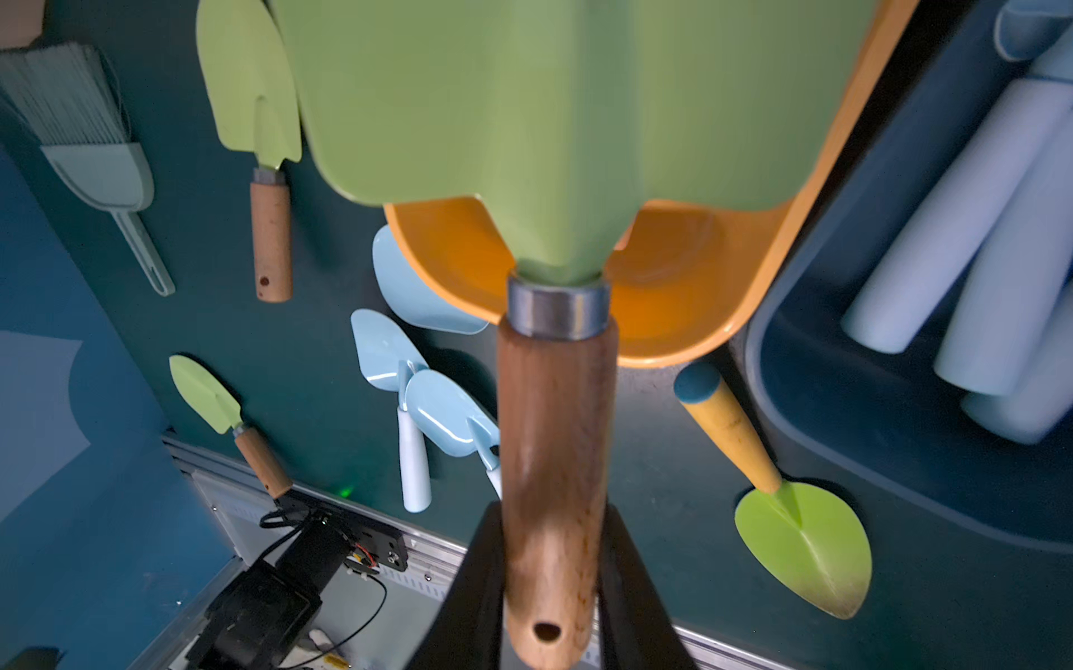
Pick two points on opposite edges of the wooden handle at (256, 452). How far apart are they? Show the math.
Physical span ≈ 8.0 cm
Edge pixels: (242, 430), (284, 493)
Span in the image = sqrt((284 - 242)^2 + (493 - 430)^2) = 76 px
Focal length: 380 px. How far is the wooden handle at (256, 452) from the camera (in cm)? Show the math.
Distance from the camera = focal length * physical span / span in the image = 380 * 8.0 / 76 = 40.0 cm
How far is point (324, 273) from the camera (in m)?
0.293
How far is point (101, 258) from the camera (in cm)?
38.3
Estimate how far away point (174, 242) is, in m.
0.334
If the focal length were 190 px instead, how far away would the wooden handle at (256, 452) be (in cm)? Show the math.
Distance from the camera = focal length * physical span / span in the image = 190 * 8.0 / 76 = 20.0 cm
